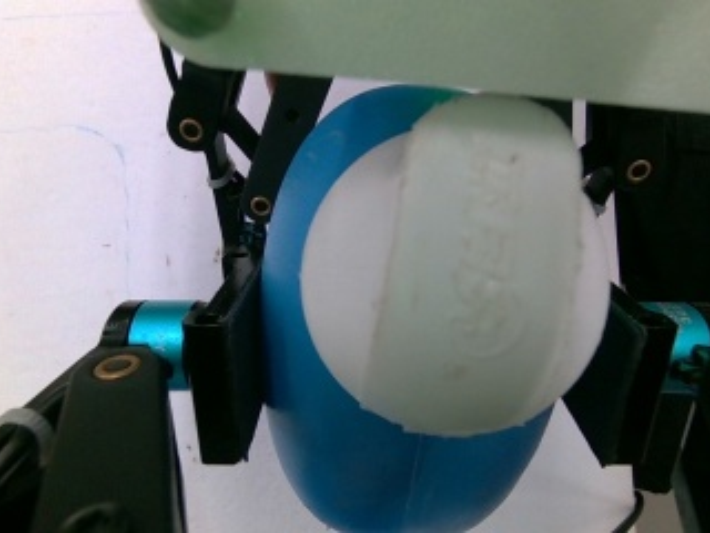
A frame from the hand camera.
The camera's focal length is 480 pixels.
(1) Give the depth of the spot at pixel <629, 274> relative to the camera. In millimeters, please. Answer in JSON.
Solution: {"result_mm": 402}
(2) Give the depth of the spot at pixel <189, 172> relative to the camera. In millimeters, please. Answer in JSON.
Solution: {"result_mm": 301}
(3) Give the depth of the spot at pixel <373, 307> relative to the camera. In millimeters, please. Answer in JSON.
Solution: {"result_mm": 64}
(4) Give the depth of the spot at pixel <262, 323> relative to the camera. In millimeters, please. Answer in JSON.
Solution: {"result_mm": 90}
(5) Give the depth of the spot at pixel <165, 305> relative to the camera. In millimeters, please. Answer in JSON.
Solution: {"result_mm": 87}
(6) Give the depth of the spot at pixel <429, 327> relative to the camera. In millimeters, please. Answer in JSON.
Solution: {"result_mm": 60}
